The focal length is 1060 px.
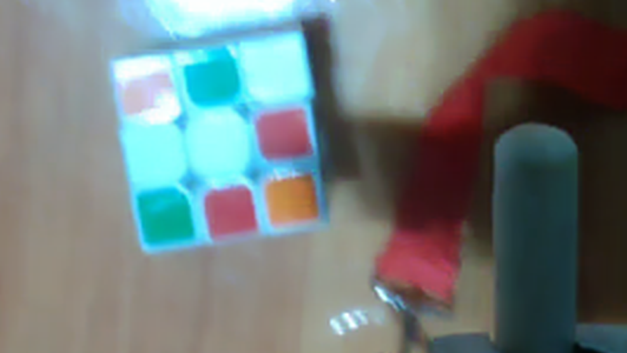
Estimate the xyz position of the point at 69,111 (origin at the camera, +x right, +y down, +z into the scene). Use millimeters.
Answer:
(-81, -22, 357)

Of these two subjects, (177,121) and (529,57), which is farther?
(529,57)

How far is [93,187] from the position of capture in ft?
1.189

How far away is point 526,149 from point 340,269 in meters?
0.208

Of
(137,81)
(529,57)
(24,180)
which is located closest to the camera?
(137,81)

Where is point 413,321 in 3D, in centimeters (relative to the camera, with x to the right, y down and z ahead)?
(3.4, 5.0, 36.7)

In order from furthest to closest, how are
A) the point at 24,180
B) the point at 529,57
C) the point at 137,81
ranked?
1. the point at 24,180
2. the point at 529,57
3. the point at 137,81

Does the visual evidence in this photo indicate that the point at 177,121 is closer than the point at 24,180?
Yes

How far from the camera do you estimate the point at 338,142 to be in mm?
356

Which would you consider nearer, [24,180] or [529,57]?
[529,57]

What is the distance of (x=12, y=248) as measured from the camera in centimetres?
36.8

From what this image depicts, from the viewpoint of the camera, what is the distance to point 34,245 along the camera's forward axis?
0.367 meters

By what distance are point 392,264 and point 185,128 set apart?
9.9 centimetres

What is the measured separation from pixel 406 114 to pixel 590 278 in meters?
0.084

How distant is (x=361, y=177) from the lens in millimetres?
358

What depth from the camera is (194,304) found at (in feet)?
1.212

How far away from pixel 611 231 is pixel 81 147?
18.0 cm

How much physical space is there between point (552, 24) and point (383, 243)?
9.2cm

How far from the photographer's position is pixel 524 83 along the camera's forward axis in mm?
347

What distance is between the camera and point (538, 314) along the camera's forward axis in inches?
6.42

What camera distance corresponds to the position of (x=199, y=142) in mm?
300

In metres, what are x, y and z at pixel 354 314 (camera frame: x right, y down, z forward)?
(0.014, 0.047, 0.368)

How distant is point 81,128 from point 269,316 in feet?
0.296
